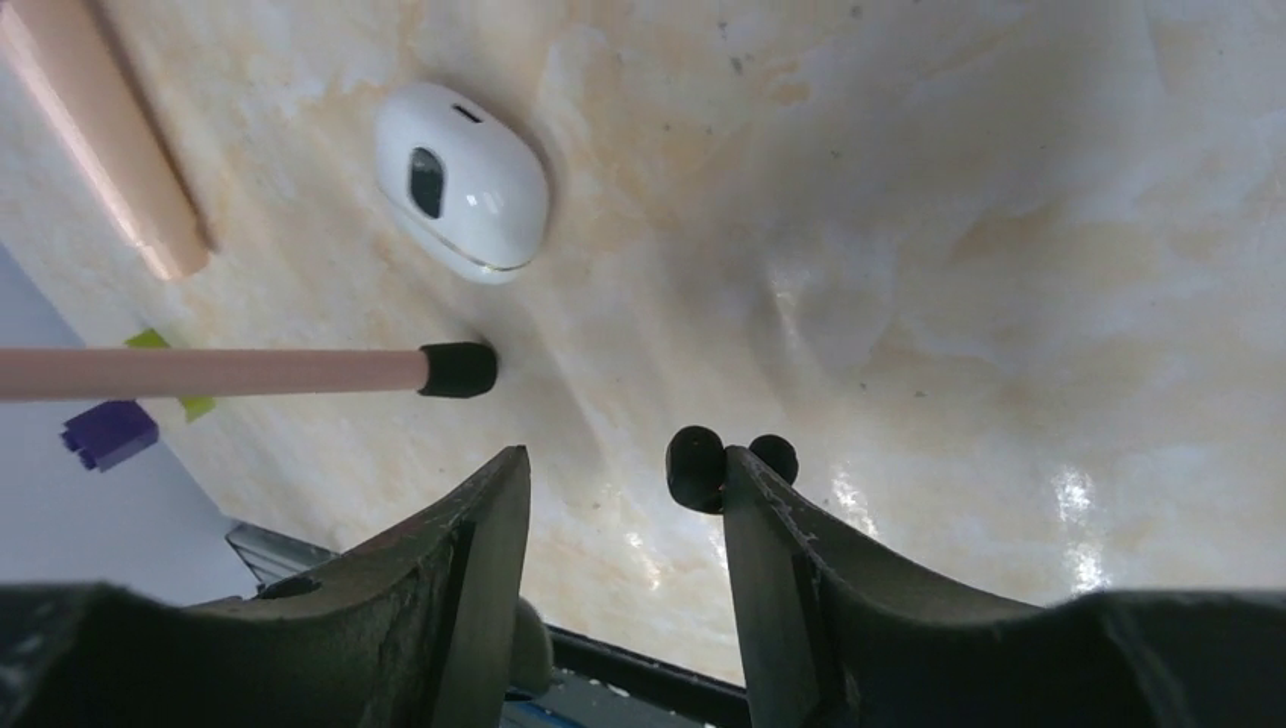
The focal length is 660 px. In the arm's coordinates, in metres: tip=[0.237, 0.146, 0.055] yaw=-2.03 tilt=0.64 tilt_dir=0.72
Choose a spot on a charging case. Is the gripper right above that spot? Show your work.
Charging case: pixel (457, 167)
Going straight down, the gripper lands at: (718, 367)
Error right in the image ≈ -0.062 m
Error up in the image ≈ 0.049 m
Image right, in the arm's axes = (cos(yaw), sin(yaw)) = (cos(-2.03), sin(-2.03)) = (-0.443, -0.896)
Image up, in the arm's axes = (-sin(yaw), cos(yaw)) = (0.896, -0.443)
Move = error right × image right + error up × image up = -0.062 × (-0.443, -0.896) + 0.049 × (0.896, -0.443) = (0.071, 0.034) m
Goal = tip + move = (0.237, 0.146) + (0.071, 0.034) = (0.308, 0.180) m
Length of the move = √(0.071² + 0.034²) = 0.079 m
Lined up (within 0.02 m)? 0.079 ≥ 0.02, so no
